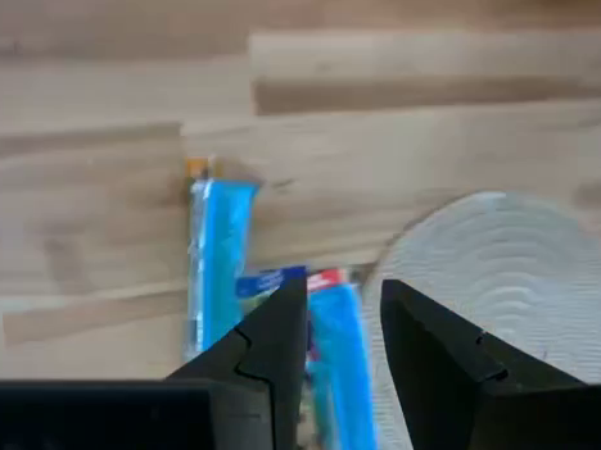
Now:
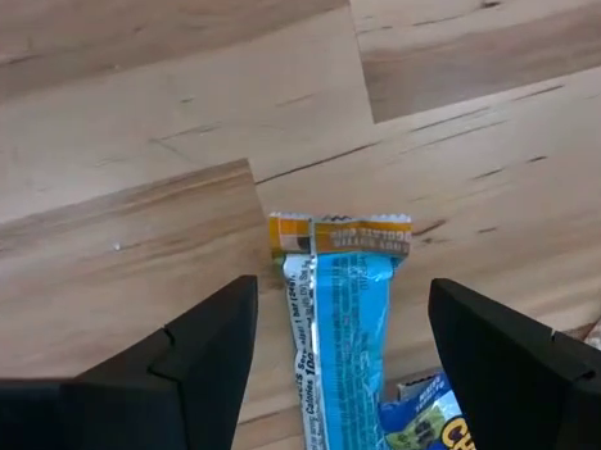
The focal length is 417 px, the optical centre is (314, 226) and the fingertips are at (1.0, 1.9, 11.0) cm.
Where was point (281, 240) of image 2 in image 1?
[192, 171]
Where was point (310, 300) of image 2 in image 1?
[202, 202]
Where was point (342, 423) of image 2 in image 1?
[213, 278]
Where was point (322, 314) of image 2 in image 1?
[208, 212]
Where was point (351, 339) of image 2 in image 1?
[223, 229]
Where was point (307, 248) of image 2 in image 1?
[206, 175]
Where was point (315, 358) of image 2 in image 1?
[201, 238]
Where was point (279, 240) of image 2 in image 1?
[190, 171]
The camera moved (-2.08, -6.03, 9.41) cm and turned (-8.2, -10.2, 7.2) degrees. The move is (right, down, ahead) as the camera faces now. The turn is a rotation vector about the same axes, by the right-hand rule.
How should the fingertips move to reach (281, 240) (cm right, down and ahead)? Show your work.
Same point in image 1: (192, 171)
Lens distortion: small
With the camera's turn undone = (192, 171) rotated by (8.2, 10.2, -7.2) degrees = (258, 123)
Disparity in y = 123 − 240 = -117 px
Pixels from centre = 123 − 226 = -103 px
Depth = (focal length × move down − pixels from centre × move ahead) ÷ disparity = (417 × (-6.03) − (-103) × 9.41) ÷ (-117) = (-2514.51 − (-969.23)) ÷ (-117) = -1545.28 ÷ (-117) = 13.2 cm
Right of the camera = (x − centre x) × depth ÷ focal length = (281 − 314) × 13.2 ÷ 417 = -1.0 cm
Down from the camera = (y − centre y) × depth ÷ focal length = (240 − 226) × 13.2 ÷ 417 = 0.4 cm
From the fingertips = (right, down, depth) − fingertips = (-1.0, 0.4, 13.2) − (1.0, 1.9, 11.0) = (-2.0, -1.5, 2.2) cm
If I closed now, would that point be between the fingertips? no
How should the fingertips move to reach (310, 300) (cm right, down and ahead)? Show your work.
Same point in image 1: (202, 202)
Lens distortion: small
With the camera's turn undone = (202, 202) rotated by (8.2, 10.2, -7.2) degrees = (272, 152)
Disparity in y = 152 − 300 = -148 px
Pixels from centre = 152 − 226 = -74 px
Depth = (focal length × move down − pixels from centre × move ahead) ÷ disparity = (417 × (-6.03) − (-74) × 9.41) ÷ (-148) = (-2514.51 − (-696.34)) ÷ (-148) = -1818.17 ÷ (-148) = 12.3 cm
Right of the camera = (x − centre x) × depth ÷ focal length = (310 − 314) × 12.3 ÷ 417 = -0.1 cm
Down from the camera = (y − centre y) × depth ÷ focal length = (300 − 226) × 12.3 ÷ 417 = 2.2 cm
From the fingertips = (right, down, depth) − fingertips = (-0.1, 2.2, 12.3) − (1.0, 1.9, 11.0) = (-1.1, 0.3, 1.3) cm
If I closed now, would that point be between the fingertips? maybe
